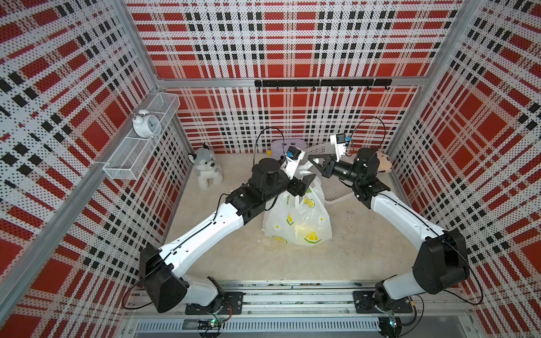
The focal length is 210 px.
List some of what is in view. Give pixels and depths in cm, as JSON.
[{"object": "grey husky plush toy", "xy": [209, 171], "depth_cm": 100.9}, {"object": "white wire mesh shelf", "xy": [164, 106], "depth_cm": 91.9}]
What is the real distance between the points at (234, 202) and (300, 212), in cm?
40.2
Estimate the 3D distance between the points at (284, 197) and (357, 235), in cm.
41.7
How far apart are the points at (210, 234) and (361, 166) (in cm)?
45.4
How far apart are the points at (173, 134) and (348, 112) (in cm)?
91.8
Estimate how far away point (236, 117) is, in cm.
108.4
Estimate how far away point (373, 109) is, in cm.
105.4
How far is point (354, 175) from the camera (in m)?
0.66
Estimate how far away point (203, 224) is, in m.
0.47
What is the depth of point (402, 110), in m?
1.05
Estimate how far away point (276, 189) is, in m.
0.58
